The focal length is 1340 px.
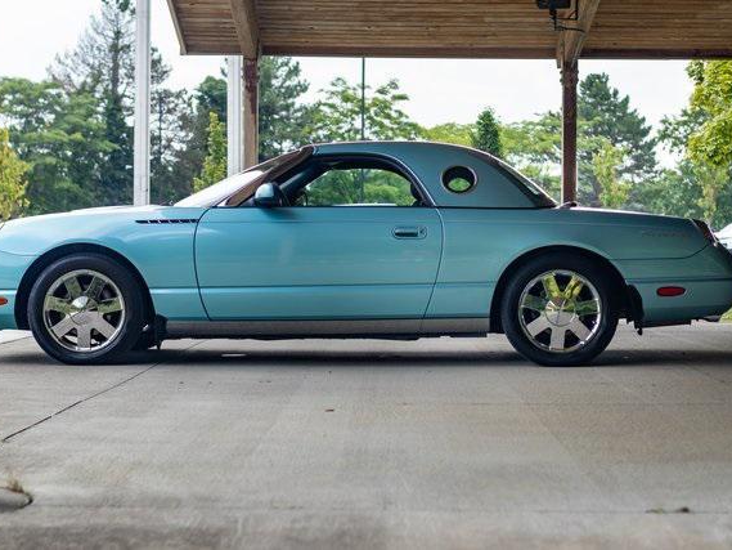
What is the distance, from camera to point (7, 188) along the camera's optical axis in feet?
221

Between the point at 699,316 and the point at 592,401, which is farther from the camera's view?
the point at 699,316

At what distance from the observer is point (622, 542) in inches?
157

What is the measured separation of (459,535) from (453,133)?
69307mm

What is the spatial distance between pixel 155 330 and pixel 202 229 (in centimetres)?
77

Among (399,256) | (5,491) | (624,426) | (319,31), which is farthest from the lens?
(319,31)

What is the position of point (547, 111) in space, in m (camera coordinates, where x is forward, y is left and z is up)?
(76.47, -10.35, 9.32)

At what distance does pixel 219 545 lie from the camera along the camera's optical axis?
3.96m

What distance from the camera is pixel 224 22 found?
55.1 feet

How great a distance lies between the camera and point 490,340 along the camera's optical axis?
1200 centimetres

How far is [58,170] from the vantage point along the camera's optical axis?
3018 inches

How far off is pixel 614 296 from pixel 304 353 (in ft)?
8.64

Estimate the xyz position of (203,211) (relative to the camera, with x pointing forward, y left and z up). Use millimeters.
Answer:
(9201, 1115, 434)

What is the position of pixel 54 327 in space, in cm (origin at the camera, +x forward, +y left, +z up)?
(925, 215, -37)

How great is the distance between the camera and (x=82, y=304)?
922cm

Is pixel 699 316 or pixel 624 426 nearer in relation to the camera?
pixel 624 426

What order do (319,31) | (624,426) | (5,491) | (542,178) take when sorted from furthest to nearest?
1. (542,178)
2. (319,31)
3. (624,426)
4. (5,491)

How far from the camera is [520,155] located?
251 feet

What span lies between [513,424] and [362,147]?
3.51 m

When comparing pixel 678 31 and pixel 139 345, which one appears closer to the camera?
pixel 139 345

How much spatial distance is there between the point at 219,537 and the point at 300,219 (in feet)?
17.0

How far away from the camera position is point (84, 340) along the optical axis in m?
9.28

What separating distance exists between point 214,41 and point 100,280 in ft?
28.0
